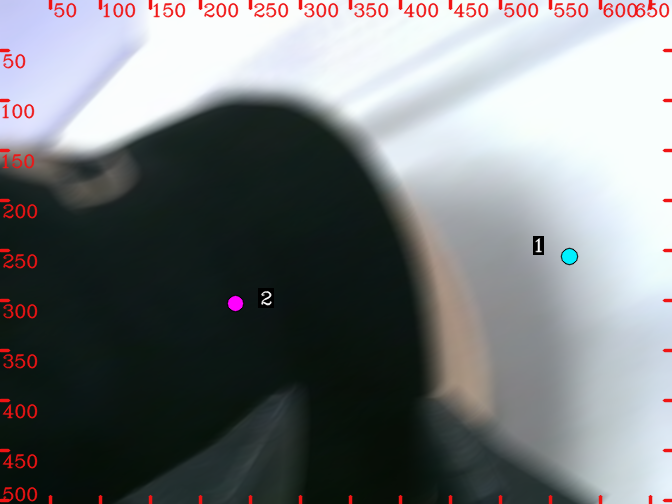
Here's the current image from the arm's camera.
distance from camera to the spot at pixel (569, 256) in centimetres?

29.1 cm.

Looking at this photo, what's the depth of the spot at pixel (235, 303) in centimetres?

21.0 cm.

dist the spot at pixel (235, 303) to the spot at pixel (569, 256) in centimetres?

15.7 cm.

